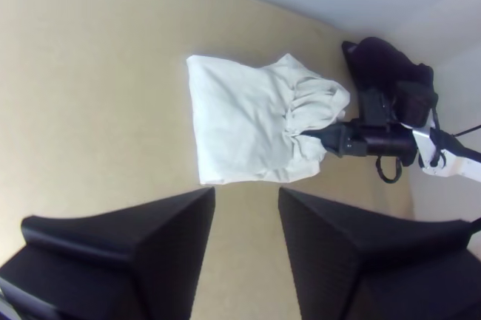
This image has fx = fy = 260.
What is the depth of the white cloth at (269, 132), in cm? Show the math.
Real size ≈ 18.3 cm
Edge pixels: (268, 66), (270, 180)
Size in pixels = √((270 - 268)² + (180 - 66)²) = 114 px
Distance = focal length × real size / size in pixels = 260 × 18.3 / 114 = 41.7 cm
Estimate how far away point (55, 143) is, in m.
0.23
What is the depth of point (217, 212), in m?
0.32
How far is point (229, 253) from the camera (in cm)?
30.9
